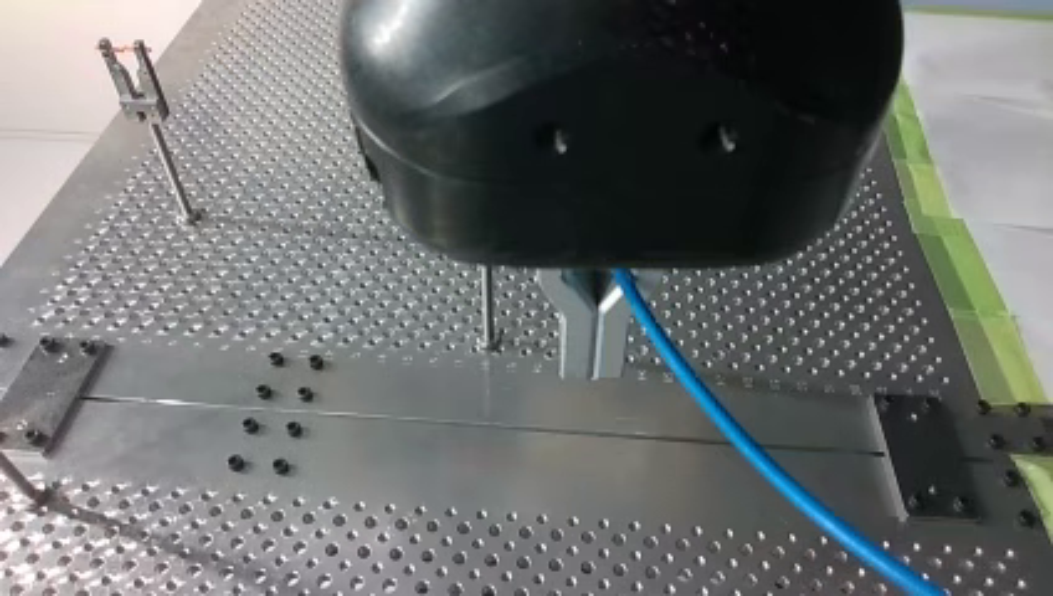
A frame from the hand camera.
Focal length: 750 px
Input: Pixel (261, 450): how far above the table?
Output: ~0.000 m
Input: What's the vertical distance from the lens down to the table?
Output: ~0.454 m
